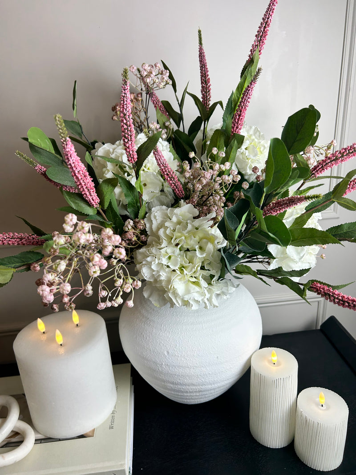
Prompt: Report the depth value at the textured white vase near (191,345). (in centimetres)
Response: The textured white vase near (191,345) appears at a camera distance of 82.1 cm.

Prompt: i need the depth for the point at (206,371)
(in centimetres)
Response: The camera depth at the point at (206,371) is 83.4 cm.

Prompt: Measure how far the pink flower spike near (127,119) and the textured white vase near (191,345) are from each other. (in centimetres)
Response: The distance of the pink flower spike near (127,119) from the textured white vase near (191,345) is about 37.8 cm.

